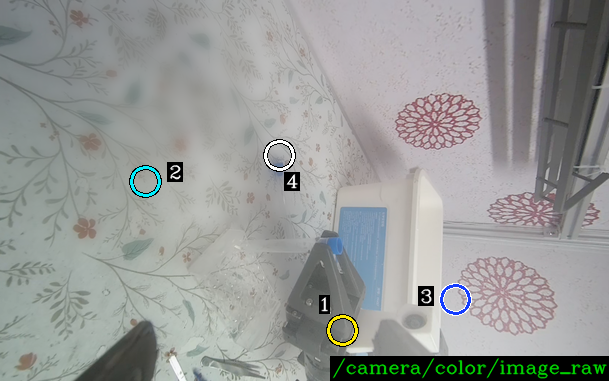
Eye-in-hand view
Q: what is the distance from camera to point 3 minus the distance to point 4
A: About 43.4 cm.
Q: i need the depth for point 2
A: 24.8 cm from the camera.
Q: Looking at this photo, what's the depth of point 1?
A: Close to 24.5 cm.
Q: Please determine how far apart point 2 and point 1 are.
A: About 24.7 cm apart.
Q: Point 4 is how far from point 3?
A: They're about 77.4 cm apart.
